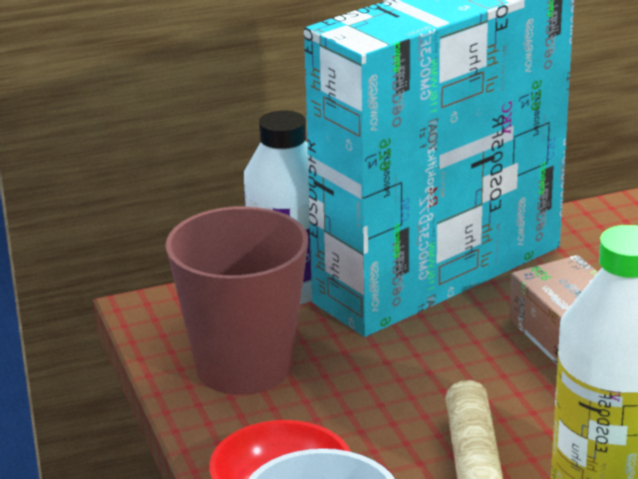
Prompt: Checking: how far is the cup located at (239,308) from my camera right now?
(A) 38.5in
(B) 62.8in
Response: A

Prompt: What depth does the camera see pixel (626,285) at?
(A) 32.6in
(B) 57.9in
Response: A

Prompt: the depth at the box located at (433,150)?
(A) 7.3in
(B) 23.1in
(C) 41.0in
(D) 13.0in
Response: C

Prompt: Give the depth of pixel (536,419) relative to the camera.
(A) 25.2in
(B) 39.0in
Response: B

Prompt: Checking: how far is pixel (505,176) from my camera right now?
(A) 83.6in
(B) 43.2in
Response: B

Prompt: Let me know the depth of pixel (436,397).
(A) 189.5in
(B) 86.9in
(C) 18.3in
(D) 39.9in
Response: D

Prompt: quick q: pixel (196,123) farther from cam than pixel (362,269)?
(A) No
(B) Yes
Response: B

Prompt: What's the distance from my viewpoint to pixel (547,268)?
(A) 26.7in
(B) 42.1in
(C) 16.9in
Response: B

